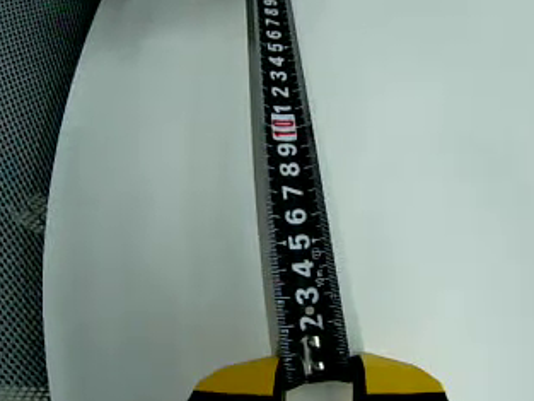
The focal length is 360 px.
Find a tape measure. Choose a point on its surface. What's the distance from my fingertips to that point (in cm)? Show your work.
Where the fingertips would meet: pixel (330, 341), depth ~ 12.5 cm
Tape measure: pixel (313, 348), depth ~ 10.6 cm
Forward = object depth - fingertip depth = 10.6 - 12.5 = -1.9 cm
Right of the fingertips ~ -0.6 cm
Down from the fingertips ~ -0.7 cm
Distance = sqrt(forward**2 + right**2 + down**2) = sqrt((-1.9)**2 + (-0.6)**2 + (-0.7)**2) = 2.1 cm
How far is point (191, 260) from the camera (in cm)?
14.3
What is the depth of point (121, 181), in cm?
15.7
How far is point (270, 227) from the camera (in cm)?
12.4
